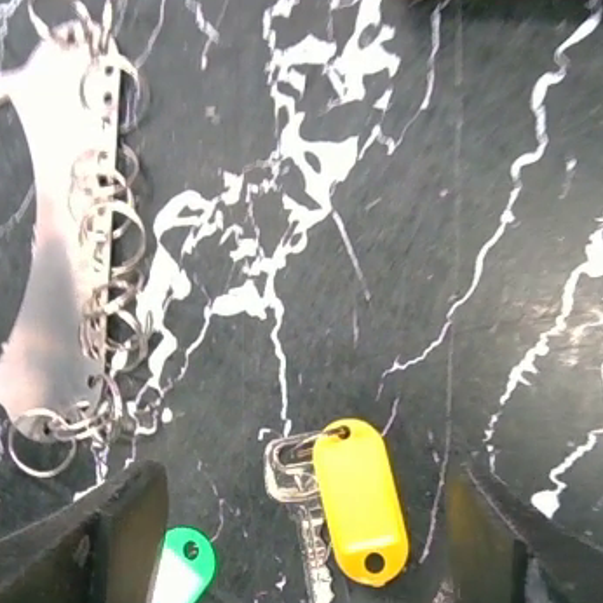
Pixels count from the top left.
(1) If the column index for the green key seen at (x=190, y=560) were accidentally copied from the yellow-orange key seen at (x=349, y=455), would it be too small or too large, with columns numbered left to right?
Solution: Too large
(2) Which side of the green key seen at (x=190, y=560) is the inner side, facing the yellow-orange key seen at (x=349, y=455), in the image, left or right?
Solution: Right
(3) Using screen coordinates where y increases downward, is the dy needed to move a cursor from the green key seen at (x=190, y=560) to the yellow-orange key seen at (x=349, y=455) negative or positive?
Solution: Negative
